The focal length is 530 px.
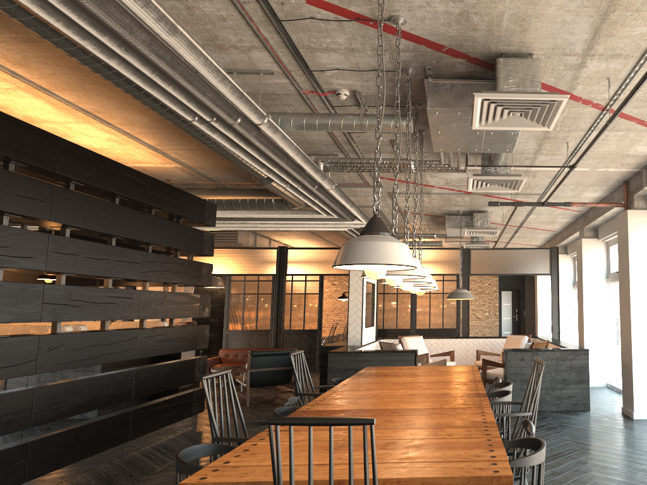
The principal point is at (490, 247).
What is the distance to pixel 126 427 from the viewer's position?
5.00 m

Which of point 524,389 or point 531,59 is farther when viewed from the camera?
point 524,389

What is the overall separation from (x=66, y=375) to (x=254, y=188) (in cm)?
368

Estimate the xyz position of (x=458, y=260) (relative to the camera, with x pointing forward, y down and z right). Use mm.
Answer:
(11515, 278, -696)

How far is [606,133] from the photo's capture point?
5200 mm

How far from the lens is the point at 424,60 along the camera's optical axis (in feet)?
12.0

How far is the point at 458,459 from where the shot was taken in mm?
2061

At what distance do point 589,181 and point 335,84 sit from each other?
403 centimetres

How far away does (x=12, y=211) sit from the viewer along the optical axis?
3.71m

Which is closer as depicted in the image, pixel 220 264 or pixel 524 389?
pixel 524 389

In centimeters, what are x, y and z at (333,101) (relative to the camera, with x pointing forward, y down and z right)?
(438, -122, -131)

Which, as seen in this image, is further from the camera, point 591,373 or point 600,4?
point 591,373

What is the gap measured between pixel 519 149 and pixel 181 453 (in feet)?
13.8

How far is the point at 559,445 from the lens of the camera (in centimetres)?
533

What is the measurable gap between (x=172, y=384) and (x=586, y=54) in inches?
216

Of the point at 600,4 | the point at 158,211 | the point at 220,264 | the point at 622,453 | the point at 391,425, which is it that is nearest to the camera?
the point at 391,425

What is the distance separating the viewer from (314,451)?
2.20 m

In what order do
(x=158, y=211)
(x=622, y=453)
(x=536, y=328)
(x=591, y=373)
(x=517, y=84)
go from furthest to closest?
(x=536, y=328) → (x=591, y=373) → (x=158, y=211) → (x=622, y=453) → (x=517, y=84)

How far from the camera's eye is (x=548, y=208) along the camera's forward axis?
9.01m

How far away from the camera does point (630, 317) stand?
266 inches

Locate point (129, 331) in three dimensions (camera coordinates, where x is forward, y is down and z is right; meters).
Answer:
(5.04, 0.81, -3.45)

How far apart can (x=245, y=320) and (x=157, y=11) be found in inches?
429

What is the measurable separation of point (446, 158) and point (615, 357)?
16.8 feet
